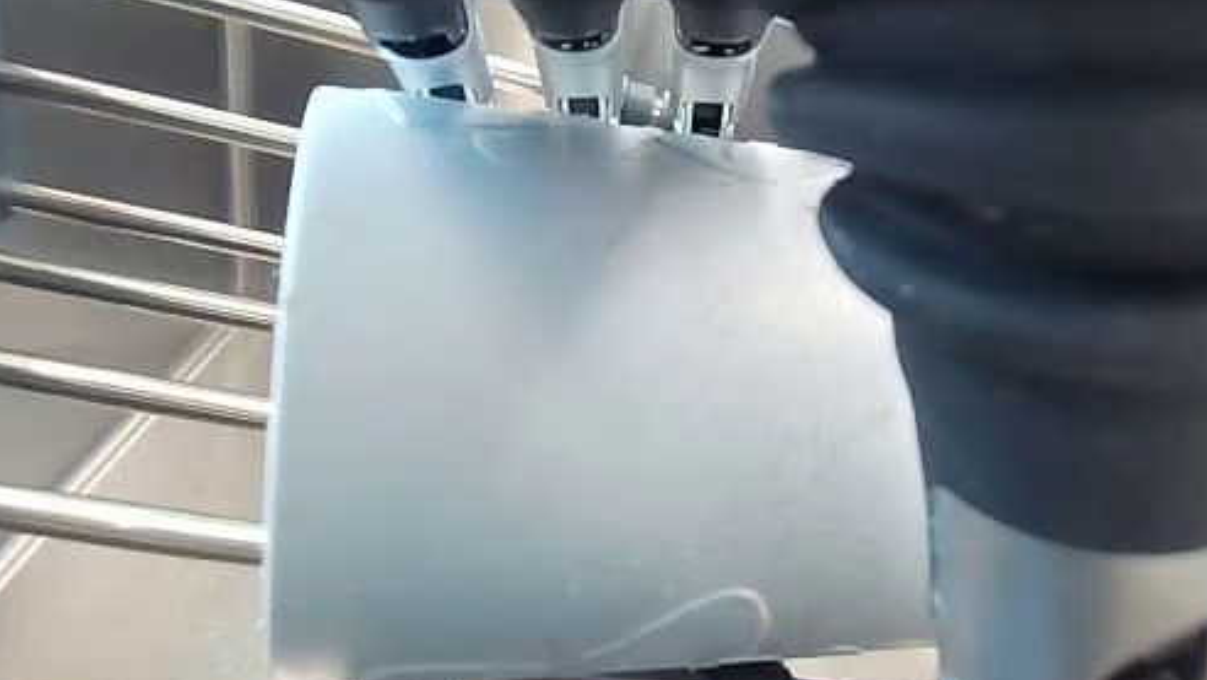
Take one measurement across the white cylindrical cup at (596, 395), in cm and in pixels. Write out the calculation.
True size ≈ 6.9 cm
Endpoints: (596, 126), (596, 671)
Size in pixels = 671 - 126 = 545 px
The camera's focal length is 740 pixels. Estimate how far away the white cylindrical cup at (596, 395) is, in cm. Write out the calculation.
Depth = focal length · true size / size in pixels = 740 · 6.9 / 545 = 9.4 cm
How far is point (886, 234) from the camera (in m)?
0.06
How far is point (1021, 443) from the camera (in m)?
0.06
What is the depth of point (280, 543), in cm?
8.4
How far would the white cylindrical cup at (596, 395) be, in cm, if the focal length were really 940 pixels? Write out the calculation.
Depth = focal length · true size / size in pixels = 940 · 6.9 / 545 = 11.9 cm
